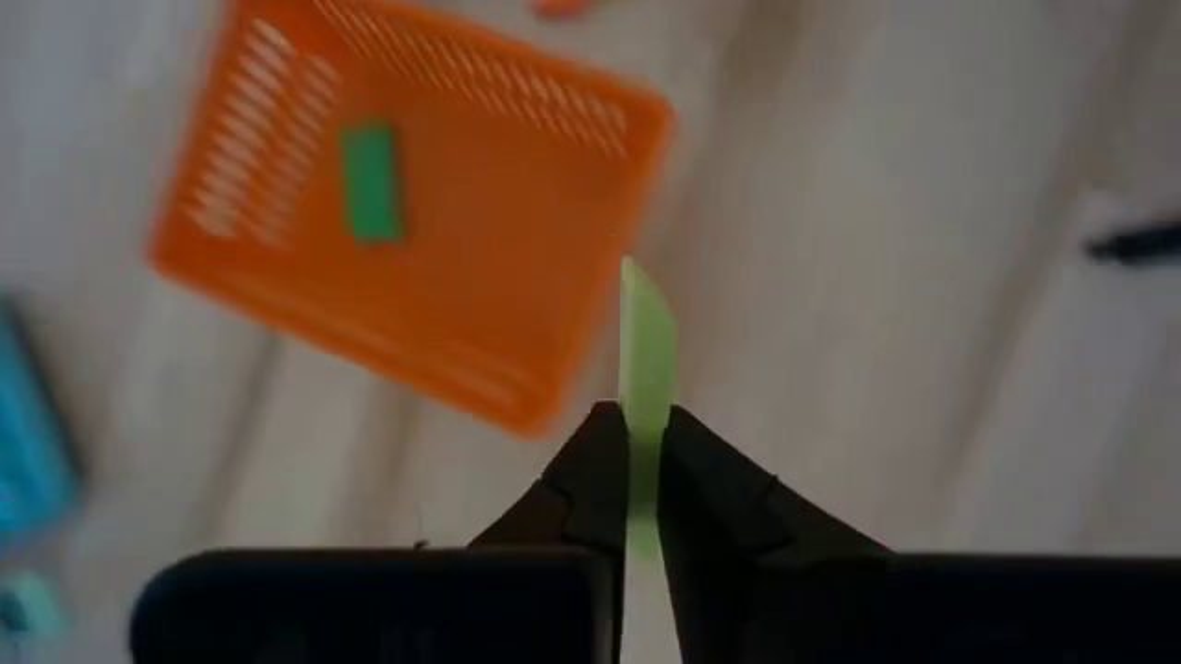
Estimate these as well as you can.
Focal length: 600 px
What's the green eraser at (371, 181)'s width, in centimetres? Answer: 2.1 cm.
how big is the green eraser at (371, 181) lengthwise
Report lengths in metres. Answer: 0.048 m.
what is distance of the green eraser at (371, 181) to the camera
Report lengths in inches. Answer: 9.4 in.
